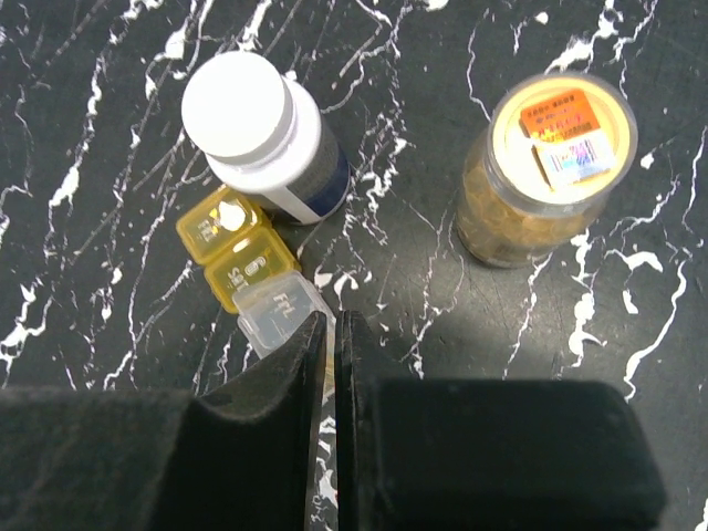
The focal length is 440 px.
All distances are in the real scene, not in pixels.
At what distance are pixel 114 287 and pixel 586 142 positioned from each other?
0.247 metres

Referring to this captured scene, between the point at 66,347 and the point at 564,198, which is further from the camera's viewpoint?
the point at 66,347

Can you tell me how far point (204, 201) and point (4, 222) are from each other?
0.502 ft

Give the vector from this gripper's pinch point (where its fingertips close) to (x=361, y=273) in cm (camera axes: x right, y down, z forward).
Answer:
(1.1, -1.5, 7.5)

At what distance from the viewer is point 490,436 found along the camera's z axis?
32mm

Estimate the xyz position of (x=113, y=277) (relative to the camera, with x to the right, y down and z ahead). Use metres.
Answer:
(-0.141, 0.004, 0.252)

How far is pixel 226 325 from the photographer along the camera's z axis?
23.5 cm

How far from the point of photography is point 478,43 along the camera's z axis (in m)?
0.226

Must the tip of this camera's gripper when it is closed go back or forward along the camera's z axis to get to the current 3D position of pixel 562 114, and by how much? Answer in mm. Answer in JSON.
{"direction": "back", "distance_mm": 30}

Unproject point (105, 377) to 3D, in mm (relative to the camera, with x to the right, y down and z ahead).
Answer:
(-142, 62, 245)

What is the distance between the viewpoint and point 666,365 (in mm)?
192

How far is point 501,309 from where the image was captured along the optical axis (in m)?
0.209

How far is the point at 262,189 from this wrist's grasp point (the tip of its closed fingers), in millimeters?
60

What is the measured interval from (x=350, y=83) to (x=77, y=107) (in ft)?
0.574

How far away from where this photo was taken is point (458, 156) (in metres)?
0.221

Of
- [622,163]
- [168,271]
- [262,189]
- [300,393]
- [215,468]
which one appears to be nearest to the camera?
[215,468]

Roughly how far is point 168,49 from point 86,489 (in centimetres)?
29.3

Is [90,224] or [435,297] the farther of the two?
[90,224]

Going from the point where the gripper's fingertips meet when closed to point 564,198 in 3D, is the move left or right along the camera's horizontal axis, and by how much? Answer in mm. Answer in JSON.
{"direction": "right", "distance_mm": 66}

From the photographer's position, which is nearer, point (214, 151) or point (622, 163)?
point (622, 163)

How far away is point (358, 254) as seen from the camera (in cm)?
22.5

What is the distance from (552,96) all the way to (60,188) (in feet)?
0.914

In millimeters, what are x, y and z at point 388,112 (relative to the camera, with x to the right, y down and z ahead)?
(18, -84, 231)

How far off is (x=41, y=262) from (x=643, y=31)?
35.5 centimetres

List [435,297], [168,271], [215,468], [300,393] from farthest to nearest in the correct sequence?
[168,271], [435,297], [300,393], [215,468]

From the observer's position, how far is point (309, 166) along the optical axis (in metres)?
0.172

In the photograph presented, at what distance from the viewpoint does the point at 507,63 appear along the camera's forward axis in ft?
0.728
